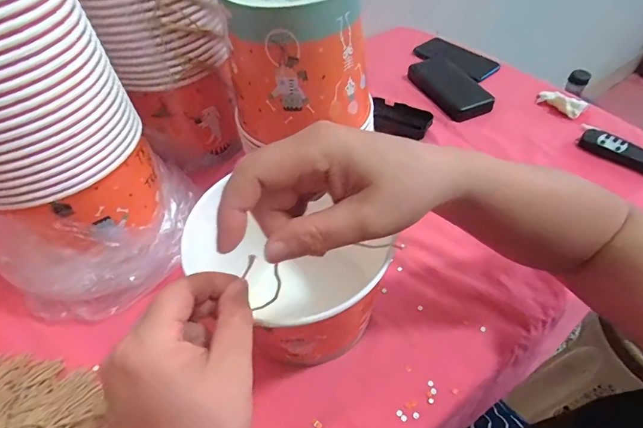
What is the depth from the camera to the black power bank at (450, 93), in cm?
61.2
